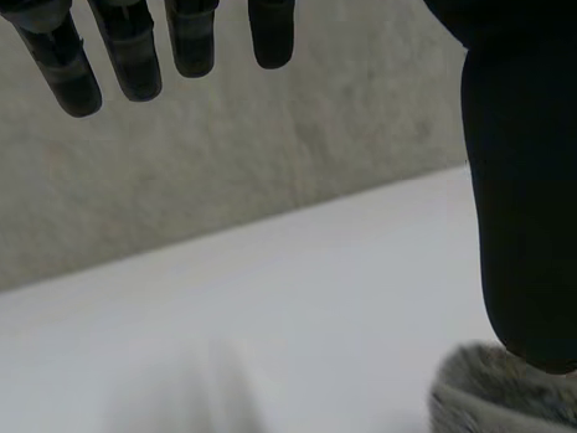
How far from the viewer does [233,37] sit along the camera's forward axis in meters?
0.644

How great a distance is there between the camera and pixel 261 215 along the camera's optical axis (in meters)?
0.710

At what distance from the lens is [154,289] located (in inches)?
21.55

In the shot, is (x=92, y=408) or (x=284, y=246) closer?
(x=92, y=408)

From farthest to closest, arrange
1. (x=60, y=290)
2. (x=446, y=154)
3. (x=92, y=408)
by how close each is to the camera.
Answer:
1. (x=446, y=154)
2. (x=60, y=290)
3. (x=92, y=408)

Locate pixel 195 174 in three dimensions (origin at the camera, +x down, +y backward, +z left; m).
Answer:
(-0.057, -0.670, 0.127)

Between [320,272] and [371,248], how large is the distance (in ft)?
0.239

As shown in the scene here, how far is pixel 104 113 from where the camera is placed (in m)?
0.620

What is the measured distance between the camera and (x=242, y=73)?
0.658m

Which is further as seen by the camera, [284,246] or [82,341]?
[284,246]

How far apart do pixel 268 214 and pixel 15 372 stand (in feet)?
1.269

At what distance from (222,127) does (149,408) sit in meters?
0.413

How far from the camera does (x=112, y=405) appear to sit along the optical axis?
35.3 cm

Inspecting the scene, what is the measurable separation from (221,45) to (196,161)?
154 millimetres

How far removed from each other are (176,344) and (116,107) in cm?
34.0

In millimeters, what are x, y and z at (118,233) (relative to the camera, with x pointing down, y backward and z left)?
(24, -658, 230)

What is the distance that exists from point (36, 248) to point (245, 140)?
1.017ft

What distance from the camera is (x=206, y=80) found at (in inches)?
25.40

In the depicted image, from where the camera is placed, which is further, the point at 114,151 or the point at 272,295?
the point at 114,151

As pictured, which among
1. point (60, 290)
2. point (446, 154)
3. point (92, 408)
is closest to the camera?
point (92, 408)

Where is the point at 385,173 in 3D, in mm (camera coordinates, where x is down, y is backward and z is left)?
(-66, -754, -149)

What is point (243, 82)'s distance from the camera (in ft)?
2.168

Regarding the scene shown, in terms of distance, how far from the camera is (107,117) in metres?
0.621
